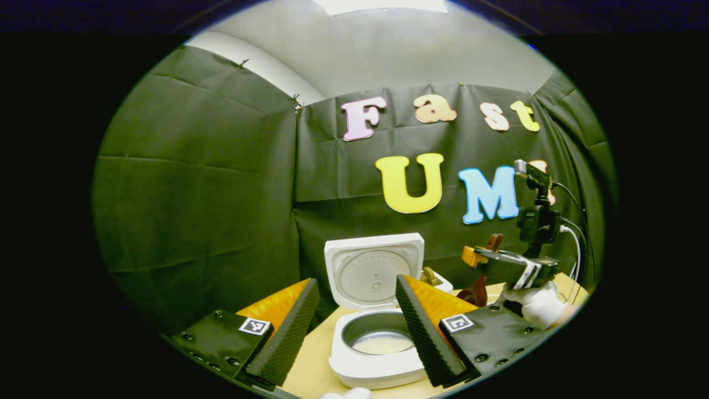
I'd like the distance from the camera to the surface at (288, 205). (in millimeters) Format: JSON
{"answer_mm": 1002}
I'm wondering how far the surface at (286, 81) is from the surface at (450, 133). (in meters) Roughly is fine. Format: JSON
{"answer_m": 2.18}
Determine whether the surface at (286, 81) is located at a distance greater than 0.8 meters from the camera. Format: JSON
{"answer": true}
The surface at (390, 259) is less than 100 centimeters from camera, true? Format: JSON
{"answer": true}
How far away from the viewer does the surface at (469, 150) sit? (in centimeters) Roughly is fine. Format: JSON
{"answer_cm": 79}
